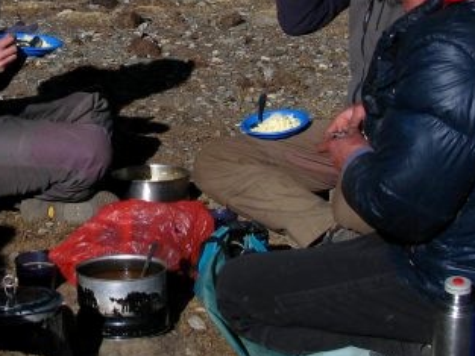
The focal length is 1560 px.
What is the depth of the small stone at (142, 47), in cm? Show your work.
Opposite edges: (128, 48), (161, 49)
Actual size ≈ 19.1 cm
Size in the image = √((161 - 128)² + (49 - 48)²) = 33 px
Depth = focal length · actual size / size in the image = 1560 · 19.1 / 33 = 902.9 cm
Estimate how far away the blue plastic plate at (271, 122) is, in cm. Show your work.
Opposite edges: (239, 127), (311, 121)
Actual size ≈ 29.6 cm
Size in the image = √((311 - 239)² + (127 - 121)²) = 72 px
Depth = focal length · actual size / size in the image = 1560 · 29.6 / 72 = 641.3 cm
